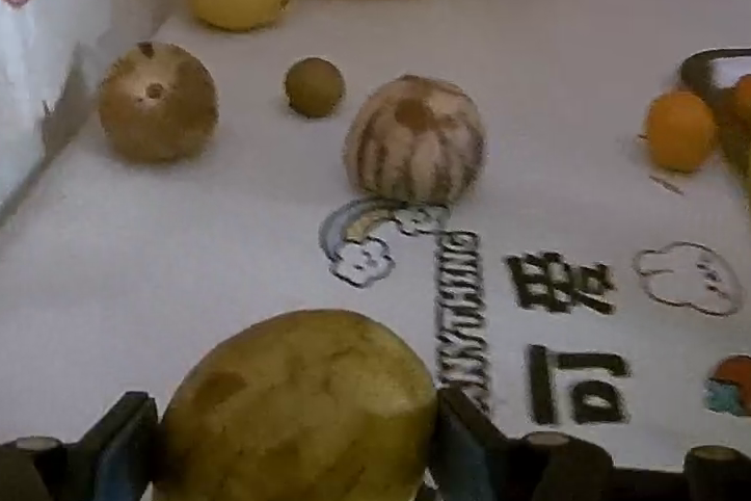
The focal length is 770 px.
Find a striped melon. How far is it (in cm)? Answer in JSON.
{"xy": [414, 135], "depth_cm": 26.9}
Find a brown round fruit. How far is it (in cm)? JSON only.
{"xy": [157, 101], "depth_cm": 30.3}
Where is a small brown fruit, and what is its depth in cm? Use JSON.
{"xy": [313, 85], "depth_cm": 34.2}
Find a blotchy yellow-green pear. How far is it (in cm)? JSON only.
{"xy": [295, 437], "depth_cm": 12.6}
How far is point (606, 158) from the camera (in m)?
0.315
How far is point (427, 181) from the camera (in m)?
0.274
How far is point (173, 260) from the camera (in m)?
0.267
